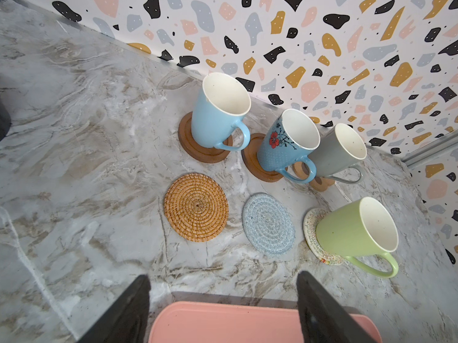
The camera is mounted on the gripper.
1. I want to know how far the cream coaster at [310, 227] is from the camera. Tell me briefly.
40.4 centimetres or so.
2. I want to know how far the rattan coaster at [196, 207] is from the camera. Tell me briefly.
33.1 centimetres or so.
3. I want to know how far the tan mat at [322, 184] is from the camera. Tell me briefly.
47.8 centimetres or so.
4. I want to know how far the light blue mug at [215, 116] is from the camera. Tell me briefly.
30.6 centimetres or so.
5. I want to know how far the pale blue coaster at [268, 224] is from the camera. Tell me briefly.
36.9 centimetres or so.
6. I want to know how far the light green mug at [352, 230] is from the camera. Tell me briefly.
32.7 centimetres or so.
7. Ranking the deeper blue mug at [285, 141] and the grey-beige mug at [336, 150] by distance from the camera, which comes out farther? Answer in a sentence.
The grey-beige mug is more distant.
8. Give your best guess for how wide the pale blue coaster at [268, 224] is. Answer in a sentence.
I'd put it at 11.2 centimetres.
